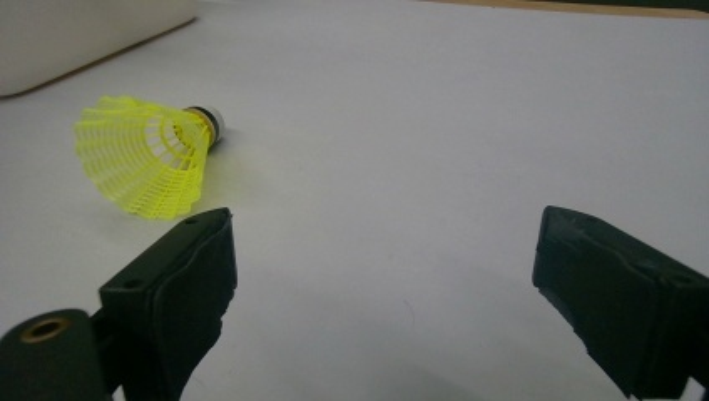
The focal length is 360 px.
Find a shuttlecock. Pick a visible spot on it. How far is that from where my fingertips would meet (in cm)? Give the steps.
Where the fingertips would meet: pixel (382, 221), depth ≈ 11.2 cm
Shuttlecock: pixel (146, 164), depth ≈ 20.2 cm
Ahead = object depth − fingertip depth = 20.2 − 11.2 = 9.0 cm
Right of the fingertips ≈ -12.5 cm
Down from the fingertips ≈ -2.6 cm
Straight-line distance = √(ahead² + right² + down²) = √(9.0² + (-12.5)² + (-2.6)²) = 15.6 cm
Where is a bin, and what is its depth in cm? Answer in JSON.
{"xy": [82, 32], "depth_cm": 33.2}
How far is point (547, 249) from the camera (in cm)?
8.9
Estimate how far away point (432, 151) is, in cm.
21.6
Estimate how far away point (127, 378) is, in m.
0.061
